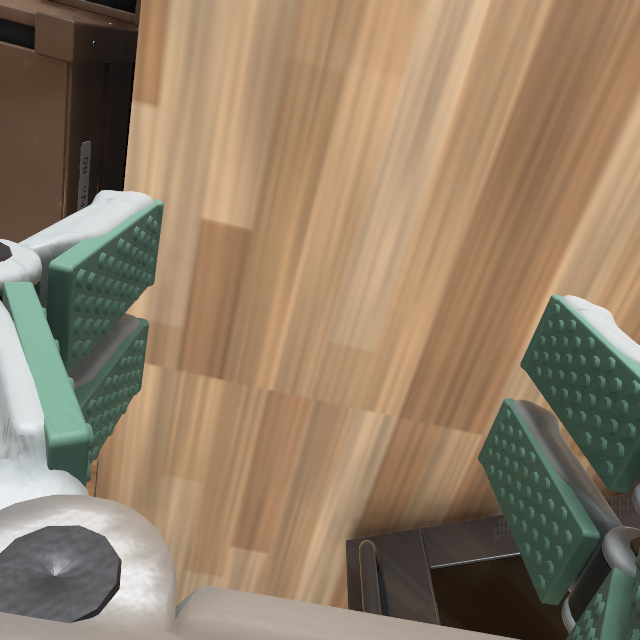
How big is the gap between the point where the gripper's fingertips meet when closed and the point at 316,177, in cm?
29.7

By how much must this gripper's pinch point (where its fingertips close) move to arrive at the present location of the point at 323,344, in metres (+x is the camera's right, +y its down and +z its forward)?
(-0.001, 0.011, 0.333)

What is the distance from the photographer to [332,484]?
20.69 inches

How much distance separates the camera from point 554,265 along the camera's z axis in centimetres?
43.0

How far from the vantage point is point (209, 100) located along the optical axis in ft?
1.251

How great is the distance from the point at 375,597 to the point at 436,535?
0.360ft

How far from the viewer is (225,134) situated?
1.282 feet

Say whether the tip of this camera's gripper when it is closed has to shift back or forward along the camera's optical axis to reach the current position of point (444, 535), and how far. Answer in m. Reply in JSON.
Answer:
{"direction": "forward", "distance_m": 0.387}

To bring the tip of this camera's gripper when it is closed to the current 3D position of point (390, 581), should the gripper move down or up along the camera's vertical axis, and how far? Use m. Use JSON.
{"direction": "down", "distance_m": 0.222}

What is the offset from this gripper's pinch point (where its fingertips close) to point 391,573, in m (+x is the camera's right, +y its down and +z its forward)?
(0.060, 0.218, 0.363)

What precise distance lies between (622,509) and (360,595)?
0.249 m

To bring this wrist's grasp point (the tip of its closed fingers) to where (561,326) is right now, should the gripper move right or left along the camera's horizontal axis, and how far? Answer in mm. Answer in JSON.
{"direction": "right", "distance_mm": 50}

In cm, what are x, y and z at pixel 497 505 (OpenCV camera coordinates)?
(17.3, 18.1, 53.5)

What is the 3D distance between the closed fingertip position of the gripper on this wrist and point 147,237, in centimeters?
5.0

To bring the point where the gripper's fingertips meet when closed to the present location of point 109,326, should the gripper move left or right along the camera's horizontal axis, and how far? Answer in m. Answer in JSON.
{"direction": "left", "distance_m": 0.044}

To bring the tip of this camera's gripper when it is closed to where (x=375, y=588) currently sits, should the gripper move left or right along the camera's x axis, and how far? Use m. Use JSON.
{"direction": "right", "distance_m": 0.040}

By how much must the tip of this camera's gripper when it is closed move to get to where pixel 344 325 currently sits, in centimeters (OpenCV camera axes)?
(1.6, -0.5, 32.5)

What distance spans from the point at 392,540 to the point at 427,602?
7.4 centimetres

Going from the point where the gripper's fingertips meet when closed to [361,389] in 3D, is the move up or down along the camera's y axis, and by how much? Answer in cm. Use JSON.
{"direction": "down", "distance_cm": 5.2}

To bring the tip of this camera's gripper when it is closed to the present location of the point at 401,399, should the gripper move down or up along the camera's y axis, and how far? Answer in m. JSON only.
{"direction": "down", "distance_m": 0.061}
